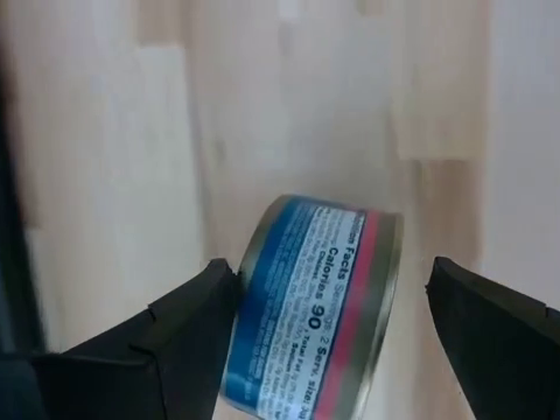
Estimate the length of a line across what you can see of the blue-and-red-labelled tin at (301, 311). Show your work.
Actual span ≈ 3.7 cm
Opposite edges: (243, 300), (385, 327)
Apparent span = √((385 − 243)² + (327 − 300)²) = 145 px
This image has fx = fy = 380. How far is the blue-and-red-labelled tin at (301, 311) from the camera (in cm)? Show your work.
Distance = focal length × actual span ÷ apparent span = 380 × 3.7 ÷ 145 = 9.7 cm
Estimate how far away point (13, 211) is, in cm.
18.6
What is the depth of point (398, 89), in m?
0.162
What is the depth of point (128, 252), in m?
0.187
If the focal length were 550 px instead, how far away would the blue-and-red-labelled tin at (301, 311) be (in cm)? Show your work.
Distance = focal length × actual span ÷ apparent span = 550 × 3.7 ÷ 145 = 14.0 cm
